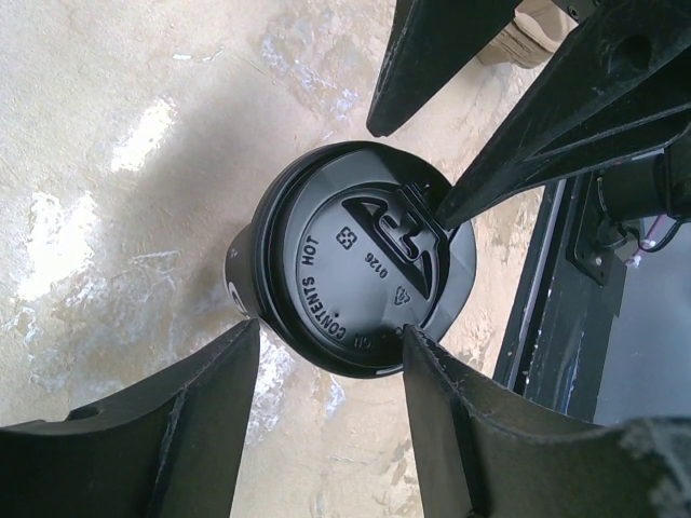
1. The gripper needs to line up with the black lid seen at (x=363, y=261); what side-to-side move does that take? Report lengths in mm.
Right 12 mm
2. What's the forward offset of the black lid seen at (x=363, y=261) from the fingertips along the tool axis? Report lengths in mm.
20 mm
